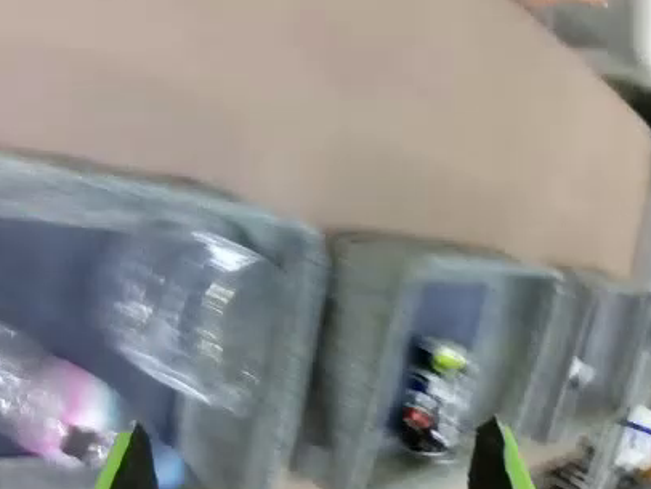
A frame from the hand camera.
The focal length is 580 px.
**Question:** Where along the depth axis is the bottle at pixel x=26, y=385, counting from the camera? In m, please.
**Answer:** 0.281 m.

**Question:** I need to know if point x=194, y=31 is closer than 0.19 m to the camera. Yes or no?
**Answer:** No.

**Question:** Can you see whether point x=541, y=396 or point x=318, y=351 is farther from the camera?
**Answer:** Point x=541, y=396.

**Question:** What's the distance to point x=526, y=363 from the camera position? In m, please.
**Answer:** 0.618 m.

